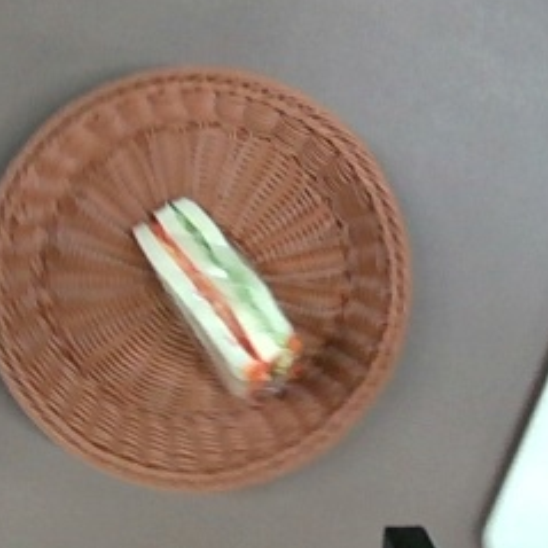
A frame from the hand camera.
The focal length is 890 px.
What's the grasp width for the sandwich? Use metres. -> around 0.052 m
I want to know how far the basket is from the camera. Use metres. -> around 0.645 m
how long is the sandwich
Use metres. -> around 0.148 m
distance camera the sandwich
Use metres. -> around 0.561 m
